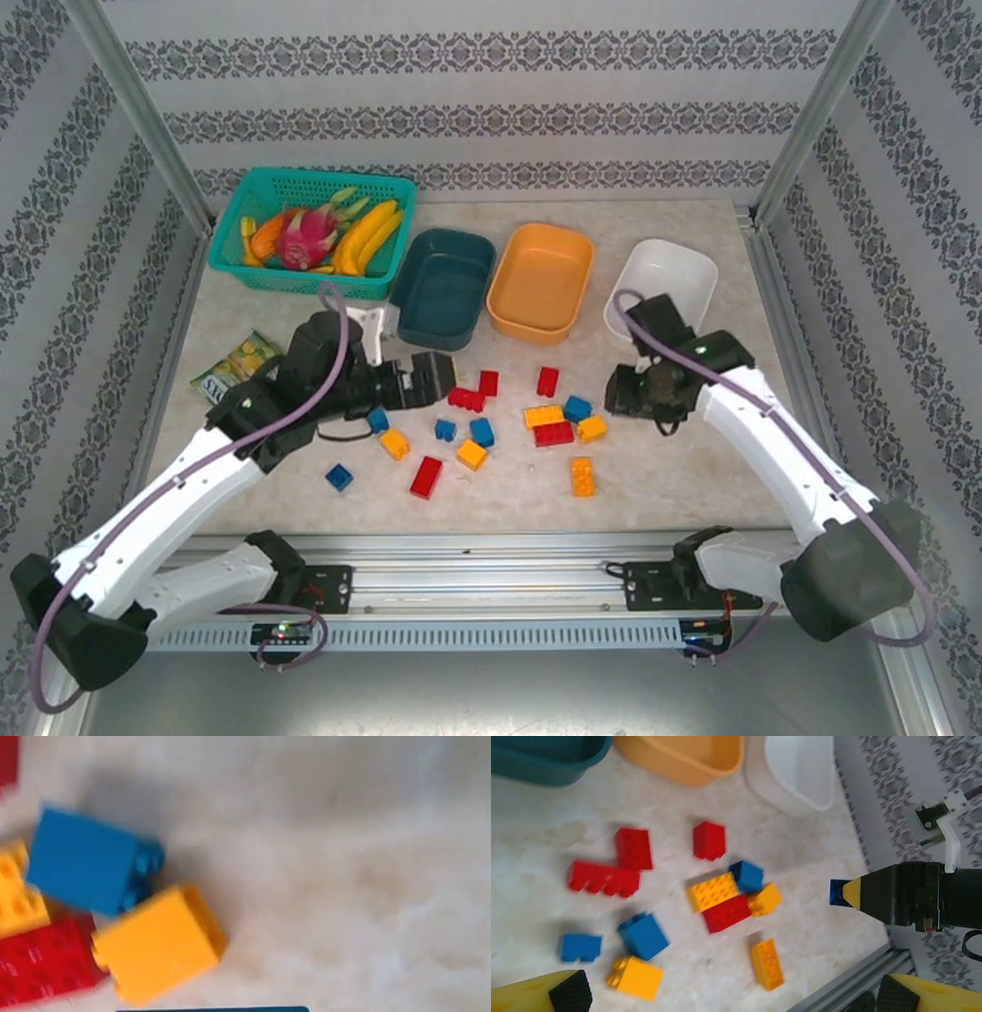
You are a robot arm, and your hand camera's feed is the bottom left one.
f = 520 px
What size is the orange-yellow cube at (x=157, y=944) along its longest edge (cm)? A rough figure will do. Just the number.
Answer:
5
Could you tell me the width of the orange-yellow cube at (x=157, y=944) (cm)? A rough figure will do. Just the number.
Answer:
3
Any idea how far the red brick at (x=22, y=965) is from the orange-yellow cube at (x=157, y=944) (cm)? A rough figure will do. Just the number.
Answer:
6
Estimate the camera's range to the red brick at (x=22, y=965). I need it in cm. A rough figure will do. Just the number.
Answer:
21
